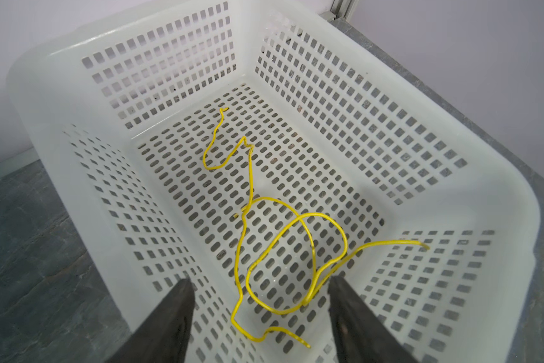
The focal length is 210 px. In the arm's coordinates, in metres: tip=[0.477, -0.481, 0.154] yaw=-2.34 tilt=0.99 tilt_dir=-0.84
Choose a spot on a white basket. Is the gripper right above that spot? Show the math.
White basket: pixel (118, 94)
Spot straight below the gripper: (242, 297)
Gap right in the image ≈ -0.133 m
Gap up in the image ≈ 0.169 m
Image right, in the arm's axes = (cos(yaw), sin(yaw)) = (cos(-2.34), sin(-2.34)) = (-0.696, -0.718)
Image up, in the arm's axes = (-sin(yaw), cos(yaw)) = (0.718, -0.696)
Move = gap right × image right + gap up × image up = -0.133 × (-0.696, -0.718) + 0.169 × (0.718, -0.696) = (0.214, -0.022) m
New position = tip + move = (0.477, -0.481) + (0.214, -0.022) = (0.691, -0.503) m
Distance to move = √(0.214² + (-0.022)²) = 0.215 m
Lined up (within 0.02 m)? 0.215 ≥ 0.02, so no
